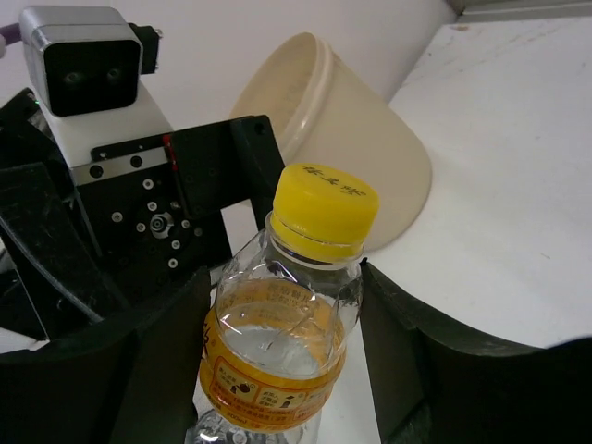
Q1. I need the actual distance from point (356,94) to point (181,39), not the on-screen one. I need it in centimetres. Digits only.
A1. 31.1

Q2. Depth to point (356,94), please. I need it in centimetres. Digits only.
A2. 41.4

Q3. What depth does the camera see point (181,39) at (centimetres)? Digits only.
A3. 55.2

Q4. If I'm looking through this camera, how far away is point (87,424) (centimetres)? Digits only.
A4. 6.4

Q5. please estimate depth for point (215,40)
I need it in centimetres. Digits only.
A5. 56.7

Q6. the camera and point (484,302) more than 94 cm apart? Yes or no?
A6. no

